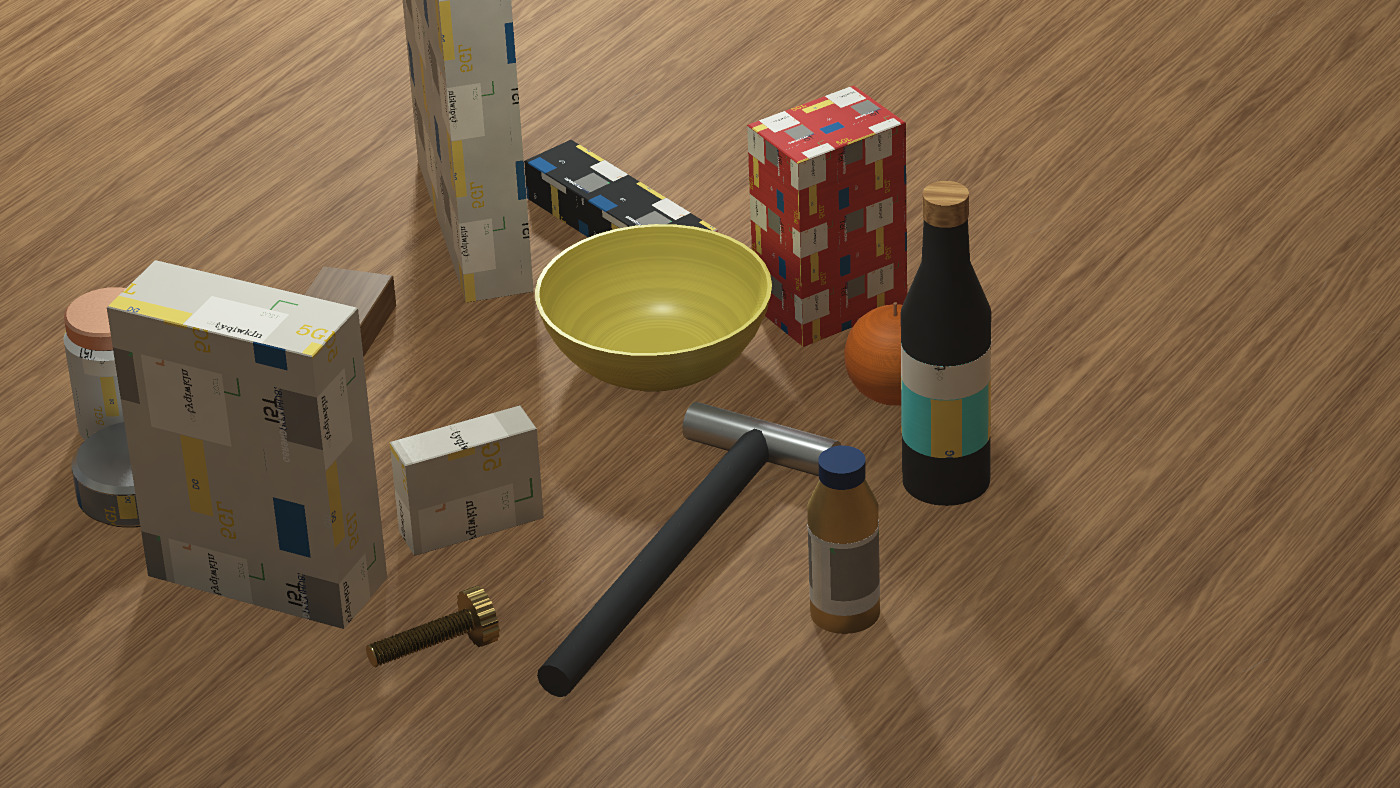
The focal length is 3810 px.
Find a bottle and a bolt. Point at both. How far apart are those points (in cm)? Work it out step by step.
Bottle: at (946, 360), depth ≈ 251.3 cm
Bolt: at (428, 634), depth ≈ 245.2 cm
Difference across the image ≈ 38.0 cm
Depth difference = 251.3 − 245.2 = 6.1 cm
Total distance = √(difference across the image² + depth difference²) = √(38.0² + 6.1²) = 38.5 cm
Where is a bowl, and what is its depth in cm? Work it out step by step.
Pixel: (654, 304)
Edge pixels: (538, 308), (766, 308)
Size in pixels = 766 − 538 = 228 px
Actual size ≈ 16.2 cm
Depth = focal length × actual size ÷ size in pixels = 3810 × 16.2 ÷ 228 = 270.7 cm
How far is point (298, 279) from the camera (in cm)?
284.2
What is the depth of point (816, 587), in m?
2.46
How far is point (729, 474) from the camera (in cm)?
258.0
